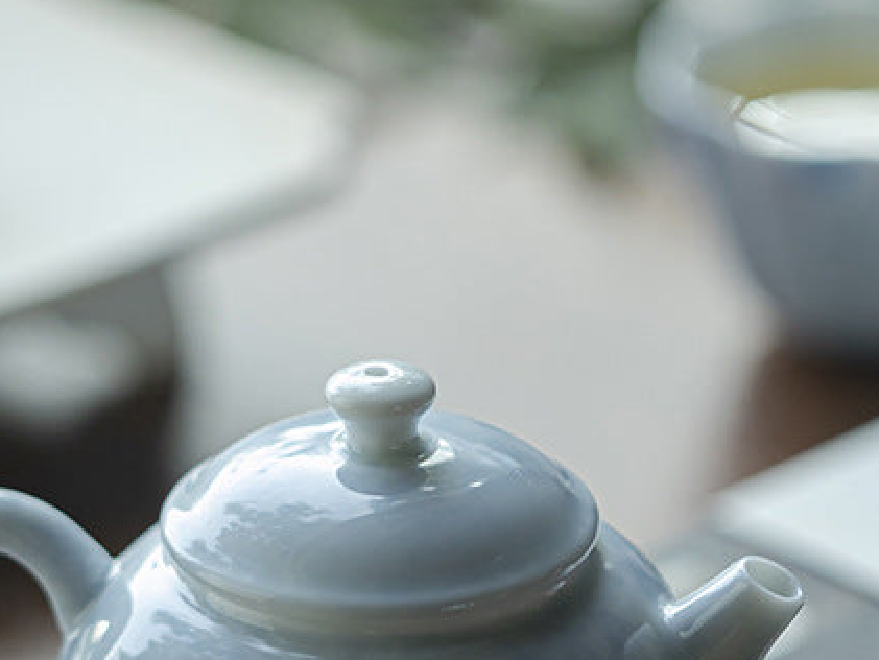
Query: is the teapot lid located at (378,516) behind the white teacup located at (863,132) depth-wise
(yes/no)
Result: No.
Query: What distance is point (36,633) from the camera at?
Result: Around 23.3 inches.
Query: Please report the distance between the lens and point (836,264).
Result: Around 26.1 inches.
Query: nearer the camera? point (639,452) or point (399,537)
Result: Point (399,537).
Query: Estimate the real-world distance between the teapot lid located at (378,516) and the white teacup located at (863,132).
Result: Around 10.5 inches.
